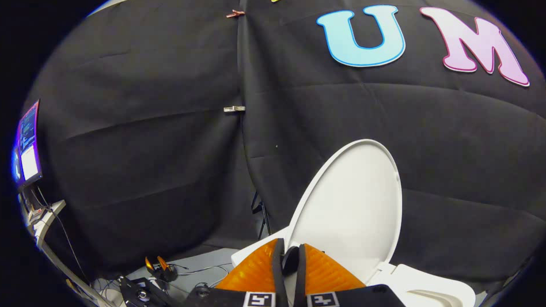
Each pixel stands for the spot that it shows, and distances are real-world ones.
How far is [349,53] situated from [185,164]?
3.079ft

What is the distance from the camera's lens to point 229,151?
1.07 metres

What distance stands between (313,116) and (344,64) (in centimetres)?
28.6

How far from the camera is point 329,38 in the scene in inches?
24.19

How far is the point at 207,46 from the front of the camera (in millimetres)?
863

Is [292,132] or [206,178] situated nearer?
[292,132]

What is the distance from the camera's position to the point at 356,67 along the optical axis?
572 millimetres

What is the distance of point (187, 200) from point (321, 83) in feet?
3.07

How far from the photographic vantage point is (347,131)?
26.18 inches

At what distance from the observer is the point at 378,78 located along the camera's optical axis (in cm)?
52.0

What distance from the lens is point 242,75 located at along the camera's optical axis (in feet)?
3.37

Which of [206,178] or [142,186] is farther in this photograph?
[206,178]

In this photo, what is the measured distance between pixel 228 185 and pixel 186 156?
0.33m

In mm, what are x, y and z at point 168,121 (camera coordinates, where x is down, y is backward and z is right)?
(-190, -824, -519)

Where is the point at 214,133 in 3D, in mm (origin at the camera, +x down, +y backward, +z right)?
(-129, -998, -321)

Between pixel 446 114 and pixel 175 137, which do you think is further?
pixel 175 137

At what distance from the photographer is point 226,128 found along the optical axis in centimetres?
103.7

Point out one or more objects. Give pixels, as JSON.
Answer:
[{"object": "white toilet lid", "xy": [351, 206]}, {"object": "lit monitor", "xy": [27, 144]}]
